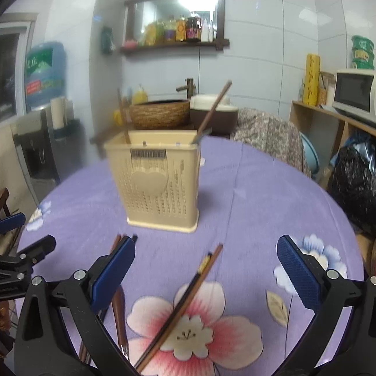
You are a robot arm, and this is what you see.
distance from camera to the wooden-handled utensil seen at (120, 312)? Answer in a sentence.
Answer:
That's 6.7 in.
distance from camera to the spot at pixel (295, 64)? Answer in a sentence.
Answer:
That's 34.0 in.
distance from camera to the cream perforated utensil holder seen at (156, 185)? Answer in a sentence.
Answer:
That's 10.1 in.
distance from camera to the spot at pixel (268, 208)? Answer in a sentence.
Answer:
That's 13.3 in.
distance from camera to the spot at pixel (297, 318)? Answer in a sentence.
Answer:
That's 5.9 in.
